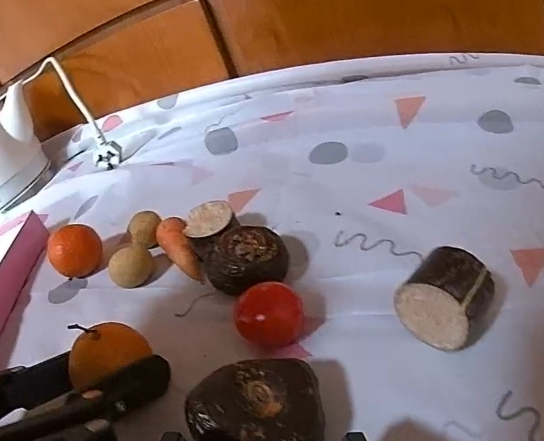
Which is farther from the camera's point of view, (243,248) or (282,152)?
(282,152)

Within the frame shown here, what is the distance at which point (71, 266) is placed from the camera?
0.255 metres

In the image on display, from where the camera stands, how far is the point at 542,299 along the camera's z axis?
15.9 cm

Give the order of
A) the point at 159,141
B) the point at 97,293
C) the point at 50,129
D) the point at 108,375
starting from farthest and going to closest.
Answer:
the point at 50,129
the point at 159,141
the point at 97,293
the point at 108,375

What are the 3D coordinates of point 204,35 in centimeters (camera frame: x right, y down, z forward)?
(-7.8, -23.3, 47.2)

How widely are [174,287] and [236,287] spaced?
46 mm

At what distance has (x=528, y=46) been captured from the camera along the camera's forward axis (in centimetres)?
38.0

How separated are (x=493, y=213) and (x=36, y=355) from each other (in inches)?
11.11

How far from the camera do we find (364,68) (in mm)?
434

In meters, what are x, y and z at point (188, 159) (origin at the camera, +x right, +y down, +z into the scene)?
(-0.074, -0.057, 0.370)

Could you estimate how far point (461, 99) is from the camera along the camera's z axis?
0.301 m

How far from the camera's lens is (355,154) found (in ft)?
1.012

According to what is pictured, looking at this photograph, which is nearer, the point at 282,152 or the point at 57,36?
the point at 282,152

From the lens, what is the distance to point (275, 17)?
44.3 cm

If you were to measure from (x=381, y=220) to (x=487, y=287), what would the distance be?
97 millimetres

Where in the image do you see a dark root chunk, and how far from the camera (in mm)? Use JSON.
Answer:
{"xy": [255, 417], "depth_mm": 120}

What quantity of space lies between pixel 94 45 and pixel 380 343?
52.7cm

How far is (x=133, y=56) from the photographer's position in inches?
19.68
